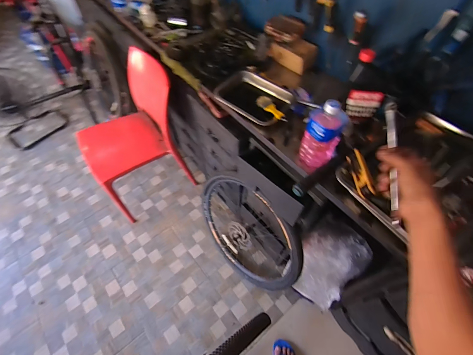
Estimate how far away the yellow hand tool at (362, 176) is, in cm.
62.3
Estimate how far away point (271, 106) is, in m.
0.846
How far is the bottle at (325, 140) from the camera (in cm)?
69.3
